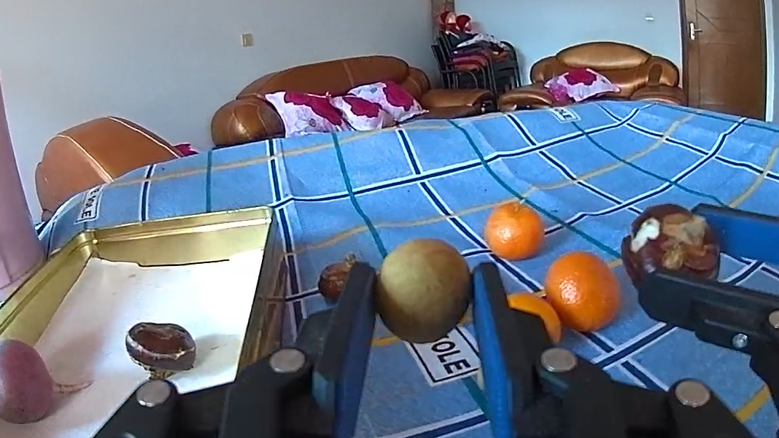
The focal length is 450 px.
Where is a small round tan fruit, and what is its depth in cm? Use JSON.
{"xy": [421, 288], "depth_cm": 10.8}
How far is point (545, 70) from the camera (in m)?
3.893
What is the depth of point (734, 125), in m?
0.454
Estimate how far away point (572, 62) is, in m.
3.764
